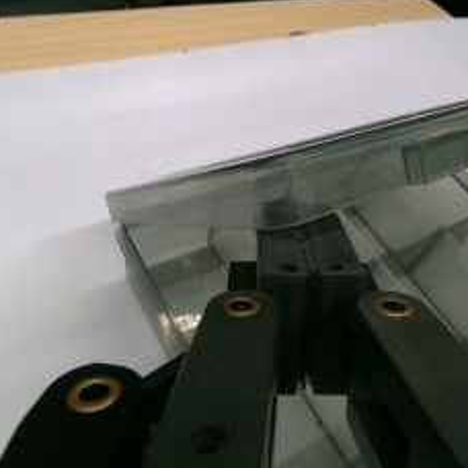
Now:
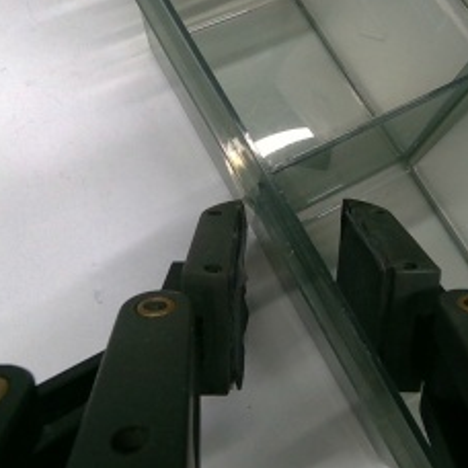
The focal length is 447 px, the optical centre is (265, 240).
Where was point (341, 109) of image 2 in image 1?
hidden
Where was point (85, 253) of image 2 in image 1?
hidden
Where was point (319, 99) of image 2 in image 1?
hidden
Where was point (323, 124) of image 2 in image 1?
hidden
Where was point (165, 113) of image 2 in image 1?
[131, 314]
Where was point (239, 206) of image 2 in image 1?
[173, 370]
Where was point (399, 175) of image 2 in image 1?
hidden
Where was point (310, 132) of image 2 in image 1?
hidden
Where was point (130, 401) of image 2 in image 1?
on the gripper
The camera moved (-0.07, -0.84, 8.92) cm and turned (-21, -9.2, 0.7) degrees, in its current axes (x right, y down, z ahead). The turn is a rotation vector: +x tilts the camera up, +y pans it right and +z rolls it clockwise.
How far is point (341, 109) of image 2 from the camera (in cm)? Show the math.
In image 1: hidden, so can't triangulate
Depth by eye ≈ 12.5 cm
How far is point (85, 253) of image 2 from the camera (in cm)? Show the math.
In image 1: hidden, so can't triangulate
Depth by eye ≈ 10.9 cm
